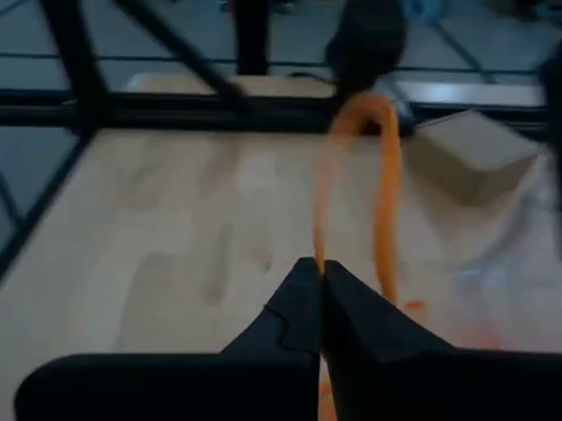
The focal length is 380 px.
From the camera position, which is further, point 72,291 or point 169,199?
point 169,199

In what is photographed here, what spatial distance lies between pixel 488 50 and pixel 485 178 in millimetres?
3038

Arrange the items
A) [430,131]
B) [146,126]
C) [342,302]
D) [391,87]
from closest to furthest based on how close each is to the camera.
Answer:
[342,302]
[430,131]
[146,126]
[391,87]

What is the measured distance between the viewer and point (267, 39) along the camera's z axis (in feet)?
2.84

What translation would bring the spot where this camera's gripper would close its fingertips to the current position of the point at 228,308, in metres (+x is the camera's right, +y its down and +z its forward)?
(-0.055, 0.067, 0.223)

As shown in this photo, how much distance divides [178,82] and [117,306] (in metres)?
0.43

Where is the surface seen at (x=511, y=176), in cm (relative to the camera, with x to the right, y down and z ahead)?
(27.0, -4.0, 44.5)

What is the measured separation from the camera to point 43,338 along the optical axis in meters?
0.30

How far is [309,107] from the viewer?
564mm

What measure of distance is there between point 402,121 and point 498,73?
2544mm

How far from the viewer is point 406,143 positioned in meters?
0.52

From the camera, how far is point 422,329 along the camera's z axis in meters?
0.07

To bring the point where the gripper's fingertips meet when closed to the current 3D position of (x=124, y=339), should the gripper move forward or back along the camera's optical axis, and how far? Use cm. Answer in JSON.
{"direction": "forward", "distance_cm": 19.7}

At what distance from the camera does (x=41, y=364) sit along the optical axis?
0.29m

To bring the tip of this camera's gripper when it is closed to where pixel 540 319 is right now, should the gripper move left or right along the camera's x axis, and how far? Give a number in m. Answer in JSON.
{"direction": "right", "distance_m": 0.221}

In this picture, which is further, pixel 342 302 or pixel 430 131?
pixel 430 131

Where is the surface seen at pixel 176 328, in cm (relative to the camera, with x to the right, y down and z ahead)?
(-8.7, 9.8, 31.6)

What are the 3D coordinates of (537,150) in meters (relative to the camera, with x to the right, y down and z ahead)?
(0.301, -0.071, 0.443)

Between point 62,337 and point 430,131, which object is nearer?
point 62,337

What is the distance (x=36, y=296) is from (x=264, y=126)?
34.5 centimetres

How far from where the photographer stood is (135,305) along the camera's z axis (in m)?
0.33

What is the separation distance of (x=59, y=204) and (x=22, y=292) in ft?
0.39

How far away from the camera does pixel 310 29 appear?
3014 mm

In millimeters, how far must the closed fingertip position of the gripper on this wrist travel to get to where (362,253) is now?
286

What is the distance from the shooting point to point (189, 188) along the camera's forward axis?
447mm

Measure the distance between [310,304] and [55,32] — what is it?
51.7cm

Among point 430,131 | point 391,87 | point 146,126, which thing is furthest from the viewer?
point 391,87
